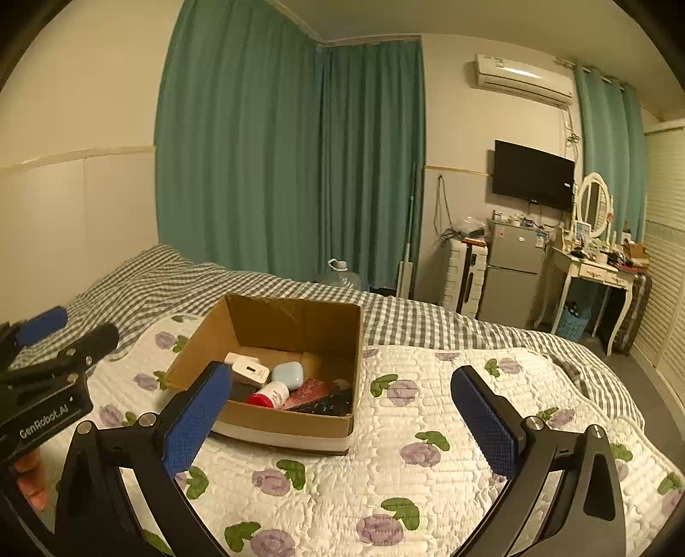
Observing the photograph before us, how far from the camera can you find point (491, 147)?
1607 mm

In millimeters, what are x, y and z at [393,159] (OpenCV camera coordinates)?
(431, -1077, 2007)

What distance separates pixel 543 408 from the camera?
0.277m

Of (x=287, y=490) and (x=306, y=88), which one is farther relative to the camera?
(x=306, y=88)

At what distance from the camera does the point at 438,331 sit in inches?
18.67

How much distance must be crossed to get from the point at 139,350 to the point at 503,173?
2216 mm

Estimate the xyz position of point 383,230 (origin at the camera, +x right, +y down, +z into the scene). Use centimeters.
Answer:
(35.4, -49.2, 220.1)

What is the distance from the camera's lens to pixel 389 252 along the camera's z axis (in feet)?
7.453

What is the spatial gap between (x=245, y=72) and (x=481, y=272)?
1.971 m

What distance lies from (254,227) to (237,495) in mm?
1525

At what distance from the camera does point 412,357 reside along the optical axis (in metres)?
0.414

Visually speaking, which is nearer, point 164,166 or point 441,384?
point 441,384

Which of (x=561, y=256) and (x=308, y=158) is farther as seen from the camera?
(x=308, y=158)

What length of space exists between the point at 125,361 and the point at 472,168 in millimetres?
2244

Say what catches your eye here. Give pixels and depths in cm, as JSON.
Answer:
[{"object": "reddish tube", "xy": [310, 392], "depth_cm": 33.5}, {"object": "light blue case", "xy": [287, 375], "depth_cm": 36.0}, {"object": "white charger", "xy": [251, 370], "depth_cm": 32.6}, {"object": "black remote", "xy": [329, 405], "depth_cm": 24.9}]

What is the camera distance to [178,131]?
89.2 centimetres

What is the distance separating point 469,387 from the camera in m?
0.085

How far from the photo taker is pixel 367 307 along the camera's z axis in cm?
54.7
